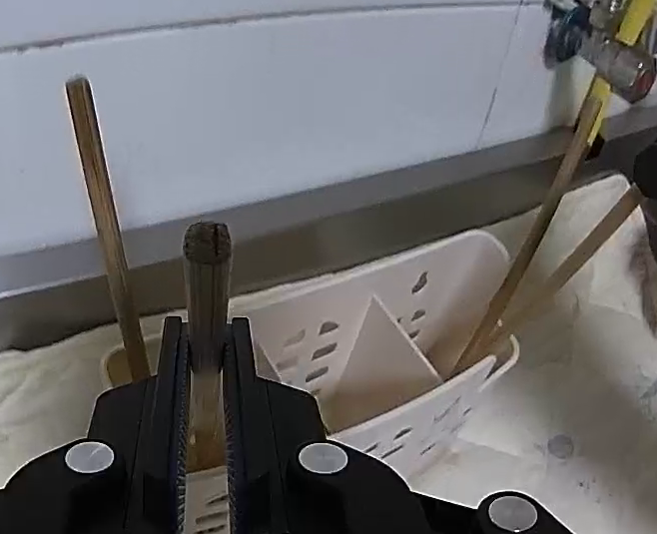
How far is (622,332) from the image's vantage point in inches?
18.69

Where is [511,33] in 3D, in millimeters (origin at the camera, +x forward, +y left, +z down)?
(360, -122, -142)

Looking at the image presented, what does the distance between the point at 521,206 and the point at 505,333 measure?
0.586ft

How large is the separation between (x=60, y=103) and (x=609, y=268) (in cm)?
47.4

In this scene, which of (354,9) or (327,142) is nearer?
(354,9)

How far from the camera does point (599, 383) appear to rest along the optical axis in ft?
1.420

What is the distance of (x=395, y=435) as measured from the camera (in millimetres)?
245

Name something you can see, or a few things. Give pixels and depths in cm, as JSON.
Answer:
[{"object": "pale cloth", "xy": [652, 485], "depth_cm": 37.3}, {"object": "wooden chopstick", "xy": [205, 305], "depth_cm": 11.1}, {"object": "white utensil caddy", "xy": [402, 335], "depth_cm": 27.7}]

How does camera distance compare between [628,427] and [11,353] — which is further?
[628,427]

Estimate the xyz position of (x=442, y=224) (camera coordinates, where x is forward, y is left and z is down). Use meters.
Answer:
(0.409, -0.077, -0.027)

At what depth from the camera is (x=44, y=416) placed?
29.1 cm

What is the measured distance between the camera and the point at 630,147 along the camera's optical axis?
510 millimetres

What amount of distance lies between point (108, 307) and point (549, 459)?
0.964 ft

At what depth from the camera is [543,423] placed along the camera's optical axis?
1.317 ft

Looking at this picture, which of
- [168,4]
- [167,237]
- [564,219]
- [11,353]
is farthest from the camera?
[564,219]

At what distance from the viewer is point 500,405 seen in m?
0.407

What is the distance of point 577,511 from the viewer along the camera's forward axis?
0.354 meters

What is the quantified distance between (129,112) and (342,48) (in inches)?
4.45
